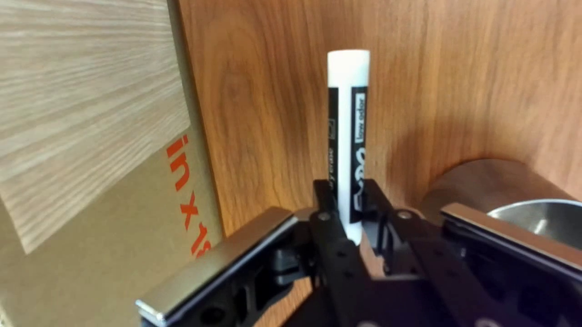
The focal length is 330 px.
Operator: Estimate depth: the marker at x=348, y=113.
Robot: Roughly 148 millimetres.
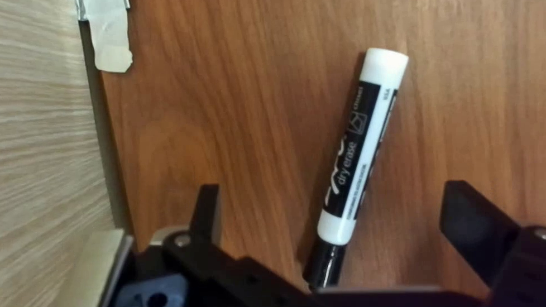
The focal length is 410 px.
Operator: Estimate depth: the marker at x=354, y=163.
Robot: Roughly 192 millimetres.
